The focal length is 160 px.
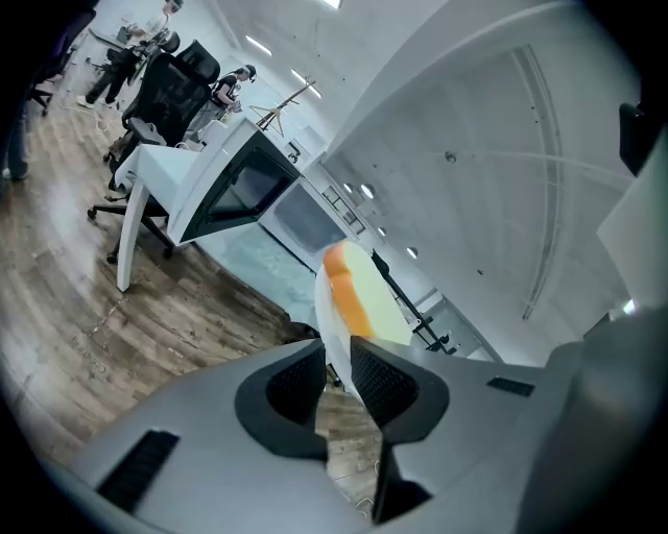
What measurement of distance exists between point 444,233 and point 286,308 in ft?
14.12

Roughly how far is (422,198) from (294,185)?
3882 mm

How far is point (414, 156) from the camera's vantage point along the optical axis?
2581 mm

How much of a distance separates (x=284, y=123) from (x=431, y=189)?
14.356 feet

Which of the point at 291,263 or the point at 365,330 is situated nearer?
the point at 365,330

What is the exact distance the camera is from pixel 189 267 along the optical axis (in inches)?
34.70

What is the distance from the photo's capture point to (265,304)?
4.335 ft

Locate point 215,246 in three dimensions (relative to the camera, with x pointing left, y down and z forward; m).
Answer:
(0.345, -0.048, 0.385)

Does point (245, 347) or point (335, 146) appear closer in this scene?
point (245, 347)

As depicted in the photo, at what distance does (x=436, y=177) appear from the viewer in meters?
2.52

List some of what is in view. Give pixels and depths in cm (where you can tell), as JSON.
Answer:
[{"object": "microwave", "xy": [306, 217], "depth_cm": 57.0}, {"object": "plate", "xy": [330, 312]}, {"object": "bread", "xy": [365, 304]}]

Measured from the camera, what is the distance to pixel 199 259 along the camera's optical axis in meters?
1.00

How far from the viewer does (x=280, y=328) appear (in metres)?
1.26

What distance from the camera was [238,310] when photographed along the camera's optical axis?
1.04 metres

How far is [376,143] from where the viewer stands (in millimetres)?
3174

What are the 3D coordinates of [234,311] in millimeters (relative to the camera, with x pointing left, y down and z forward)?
(742, 351, 1003)

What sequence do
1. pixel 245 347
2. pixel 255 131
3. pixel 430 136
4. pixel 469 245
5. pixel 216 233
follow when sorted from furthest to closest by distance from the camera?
pixel 469 245 > pixel 430 136 > pixel 245 347 > pixel 216 233 > pixel 255 131

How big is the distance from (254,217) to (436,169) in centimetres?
325.8
